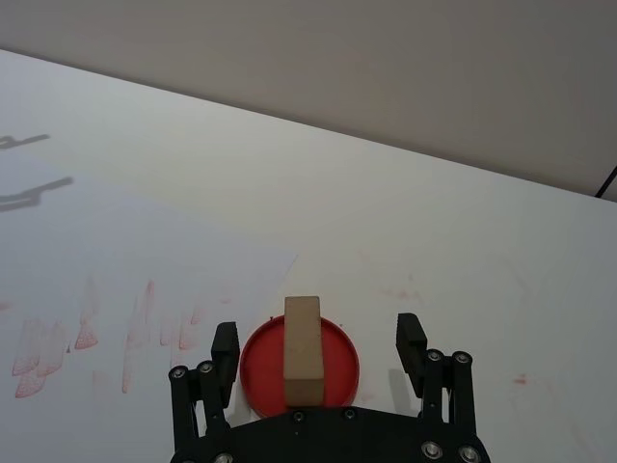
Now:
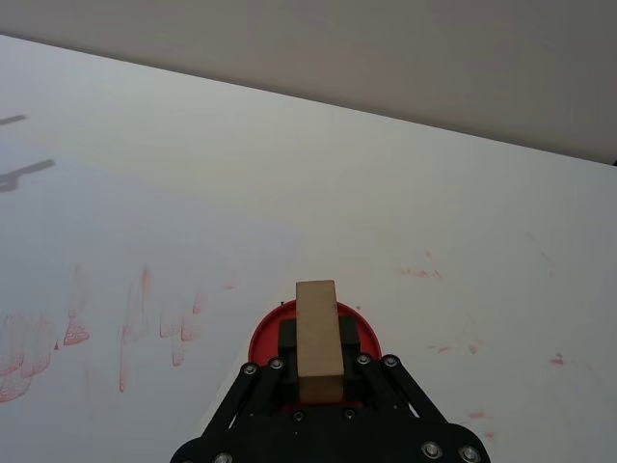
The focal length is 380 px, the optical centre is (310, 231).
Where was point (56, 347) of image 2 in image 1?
[68, 351]
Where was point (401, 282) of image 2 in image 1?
[382, 302]
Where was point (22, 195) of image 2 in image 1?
[42, 210]
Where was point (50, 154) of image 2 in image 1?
[68, 172]
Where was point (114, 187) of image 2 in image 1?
[125, 205]
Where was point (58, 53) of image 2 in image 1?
[79, 75]
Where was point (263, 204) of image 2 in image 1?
[260, 224]
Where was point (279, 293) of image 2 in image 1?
[269, 309]
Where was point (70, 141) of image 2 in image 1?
[87, 160]
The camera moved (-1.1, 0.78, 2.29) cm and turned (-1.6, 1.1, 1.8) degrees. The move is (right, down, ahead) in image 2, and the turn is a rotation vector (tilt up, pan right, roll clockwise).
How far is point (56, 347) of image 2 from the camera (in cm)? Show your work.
In image 1: (68, 351)
Lens distortion: small
Corrected for the turn = (68, 351) rotated by (1.6, -1.1, -1.8) degrees = (64, 348)
Shift in x = 64 - 56 = 8 px, too small to triangulate
Depth by eye: about 19.2 cm
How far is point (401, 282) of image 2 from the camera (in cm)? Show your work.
In image 1: (382, 302)
Lens distortion: small
Corrected for the turn = (382, 302) rotated by (1.6, -1.1, -1.8) degrees = (376, 289)
Shift in x = 376 - 401 = -25 px
Pixels from centre = 376 - 310 = 66 px
Depth = (focal length * move right - pixels from centre * move ahead) / shift = (380 * (-1.1) - 66 * 2.29) / (-25) = (-418 - 151.14) / (-25) = -569.14 / (-25) = 22.8 cm
